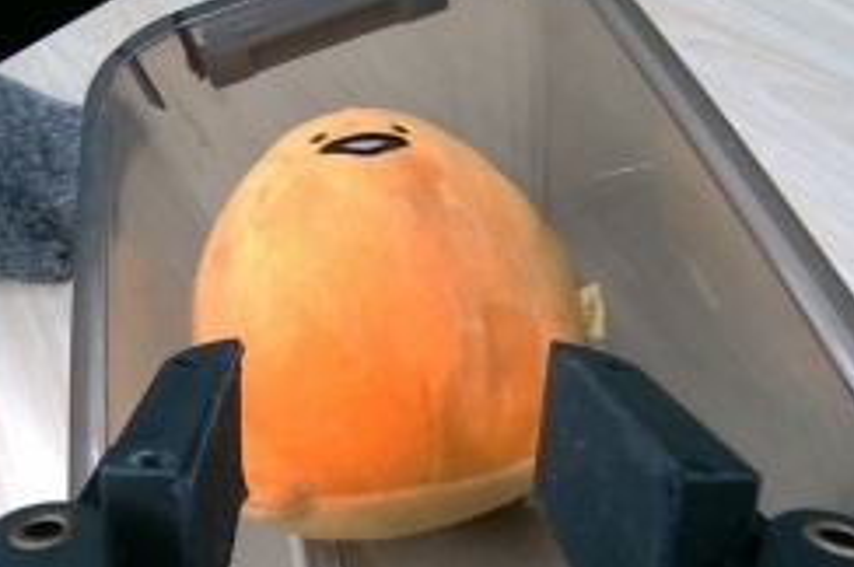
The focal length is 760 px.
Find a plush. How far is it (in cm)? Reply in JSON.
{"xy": [386, 299], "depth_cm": 20.2}
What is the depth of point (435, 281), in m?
0.204
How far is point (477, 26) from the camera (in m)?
0.273
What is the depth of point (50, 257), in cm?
39.2
